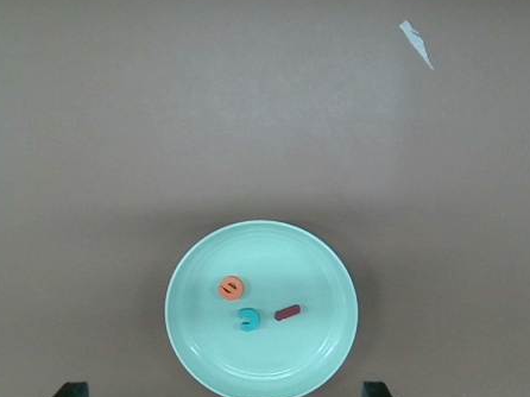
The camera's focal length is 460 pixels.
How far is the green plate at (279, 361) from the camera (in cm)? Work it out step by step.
True size ≈ 19.6 cm
Edge pixels: (165, 312), (357, 312)
Apparent size = 357 − 165 = 192 px
Depth = focal length × true size / apparent size = 460 × 19.6 / 192 = 47.0 cm
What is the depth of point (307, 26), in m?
0.452
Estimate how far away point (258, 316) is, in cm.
48.9
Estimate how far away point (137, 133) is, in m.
0.474
